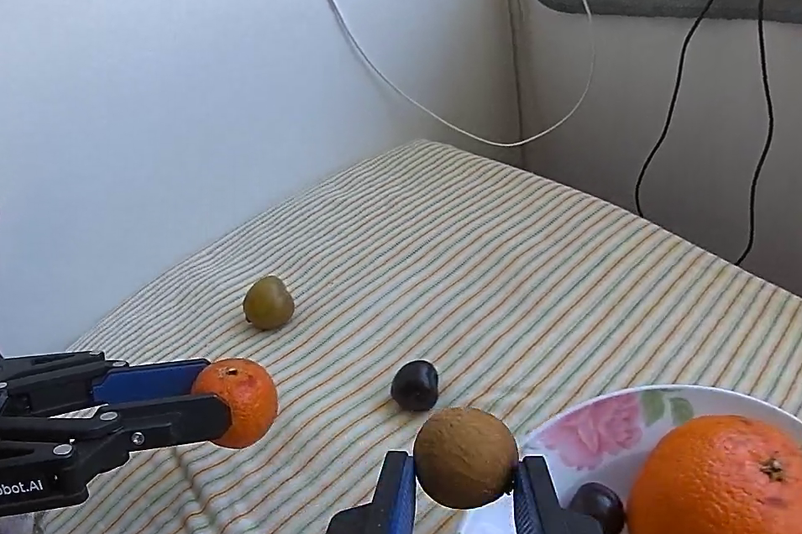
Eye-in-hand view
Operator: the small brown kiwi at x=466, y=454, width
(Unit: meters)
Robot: 0.024 meters
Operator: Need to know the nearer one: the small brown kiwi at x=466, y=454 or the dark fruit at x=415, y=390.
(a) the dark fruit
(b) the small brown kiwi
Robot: b
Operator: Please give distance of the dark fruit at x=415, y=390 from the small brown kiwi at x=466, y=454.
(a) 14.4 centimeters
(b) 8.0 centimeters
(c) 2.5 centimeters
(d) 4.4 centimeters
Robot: a
